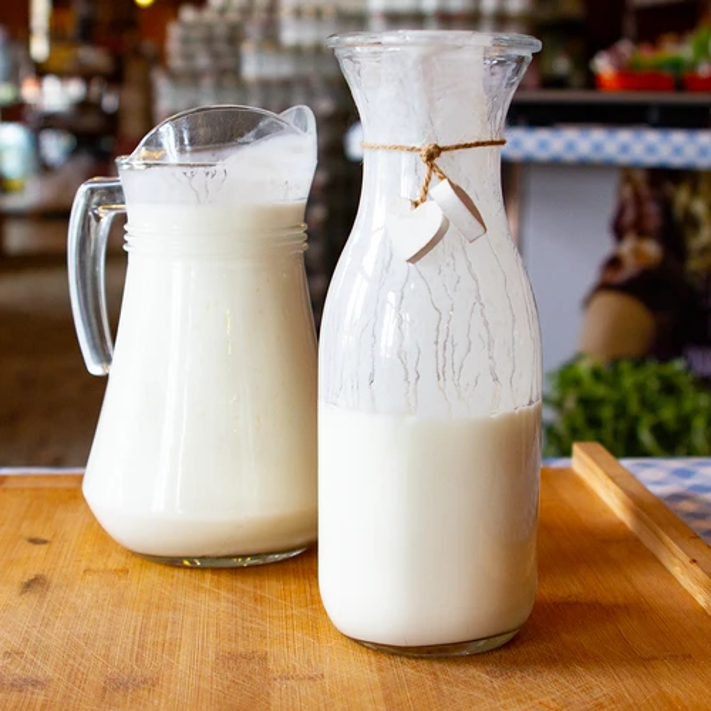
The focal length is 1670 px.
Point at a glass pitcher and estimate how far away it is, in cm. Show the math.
Position in the image: (430, 360)
Edge pixels: (425, 654), (434, 31)
Size in pixels = √((434 − 425)² + (654 − 31)²) = 623 px
Physical size ≈ 26.4 cm
Distance from the camera = focal length × physical size / size in pixels = 1670 × 26.4 / 623 = 70.8 cm
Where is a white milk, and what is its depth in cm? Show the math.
Position in the image: (209, 388)
Edge pixels: (198, 556), (221, 206)
Size in pixels = √((221 − 198)² + (556 − 206)²) = 351 px
Physical size ≈ 17.1 cm
Distance from the camera = focal length × physical size / size in pixels = 1670 × 17.1 / 351 = 81.4 cm
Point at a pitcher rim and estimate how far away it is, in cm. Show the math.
Position in the image: (437, 39)
Edge pixels: (326, 39), (539, 41)
Size in pixels = √((539 − 326)² + (41 − 39)²) = 213 px
Physical size ≈ 8.7 cm
Distance from the camera = focal length × physical size / size in pixels = 1670 × 8.7 / 213 = 68.2 cm
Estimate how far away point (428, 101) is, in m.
0.691
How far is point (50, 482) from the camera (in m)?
0.975
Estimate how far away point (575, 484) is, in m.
0.977
